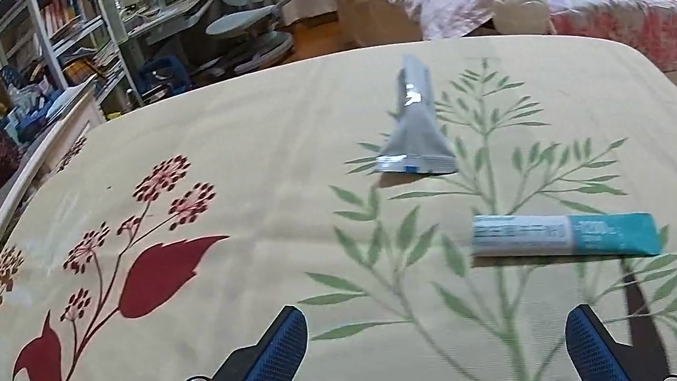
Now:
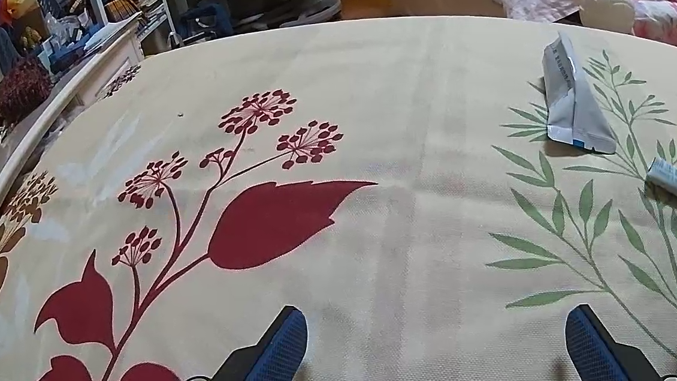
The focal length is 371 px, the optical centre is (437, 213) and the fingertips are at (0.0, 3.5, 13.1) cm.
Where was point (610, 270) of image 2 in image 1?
[418, 299]
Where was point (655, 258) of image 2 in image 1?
[477, 281]
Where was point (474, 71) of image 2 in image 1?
[337, 109]
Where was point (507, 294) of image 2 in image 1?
[313, 328]
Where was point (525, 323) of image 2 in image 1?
[321, 355]
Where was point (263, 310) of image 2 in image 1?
[147, 349]
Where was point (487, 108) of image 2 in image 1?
[337, 147]
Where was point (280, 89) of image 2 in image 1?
[180, 154]
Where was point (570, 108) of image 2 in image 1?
[401, 135]
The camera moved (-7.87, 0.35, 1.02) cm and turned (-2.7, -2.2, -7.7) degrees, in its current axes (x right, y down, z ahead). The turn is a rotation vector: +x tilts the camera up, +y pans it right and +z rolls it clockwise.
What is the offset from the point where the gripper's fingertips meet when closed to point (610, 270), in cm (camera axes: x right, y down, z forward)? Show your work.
In image 1: (418, 299)
Lens distortion: too large to triangulate
Depth by eye ~ 14.2 cm
Right of the camera ~ 7.2 cm
Down from the camera ~ 2.4 cm
From the fingertips = (right, down, depth) - fingertips = (7.2, 2.4, 14.2) - (0.0, 3.5, 13.1) = (7.2, -1.1, 1.1) cm
Would the fingertips close on that exact spot? no
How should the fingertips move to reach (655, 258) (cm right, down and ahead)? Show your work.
In image 1: (477, 281)
Lens distortion: too large to triangulate
Depth by eye ~ 14.4 cm
Right of the camera ~ 9.7 cm
Down from the camera ~ 2.0 cm
From the fingertips = (right, down, depth) - fingertips = (9.7, 2.0, 14.4) - (0.0, 3.5, 13.1) = (9.7, -1.5, 1.3) cm
Would the fingertips close on that exact spot? no
